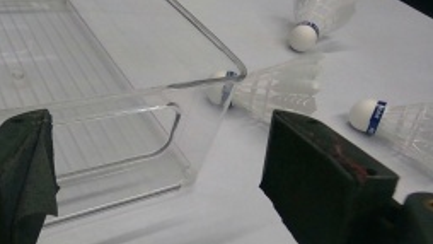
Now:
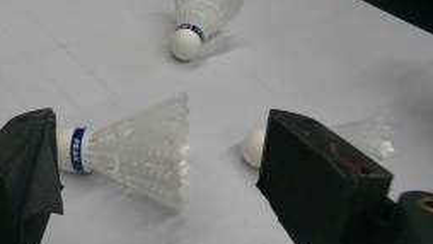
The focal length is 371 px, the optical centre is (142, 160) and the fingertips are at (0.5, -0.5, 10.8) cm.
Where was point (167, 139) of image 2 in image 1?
[307, 92]
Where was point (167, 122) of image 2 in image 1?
[307, 79]
